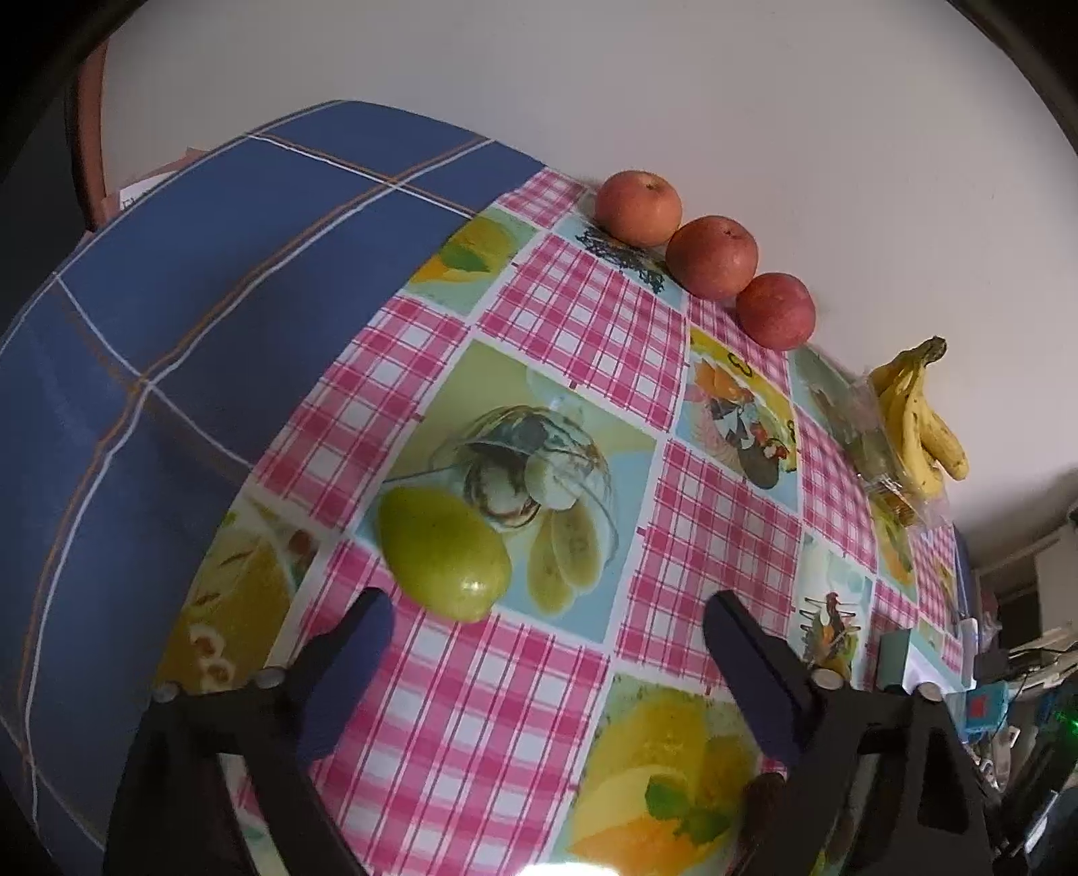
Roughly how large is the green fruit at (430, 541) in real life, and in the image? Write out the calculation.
Actual size: about 5.1 cm
Edge pixels: (385, 496), (493, 603)
Size in pixels = sqrt((493 - 385)^2 + (603 - 496)^2) = 152 px
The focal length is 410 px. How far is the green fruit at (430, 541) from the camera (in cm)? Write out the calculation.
Depth = focal length * actual size / size in pixels = 410 * 5.1 / 152 = 13.8 cm
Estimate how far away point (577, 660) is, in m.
0.16
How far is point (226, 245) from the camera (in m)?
0.17
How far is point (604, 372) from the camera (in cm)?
22.5
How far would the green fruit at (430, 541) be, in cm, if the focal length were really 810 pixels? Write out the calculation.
Depth = focal length * actual size / size in pixels = 810 * 5.1 / 152 = 27.2 cm
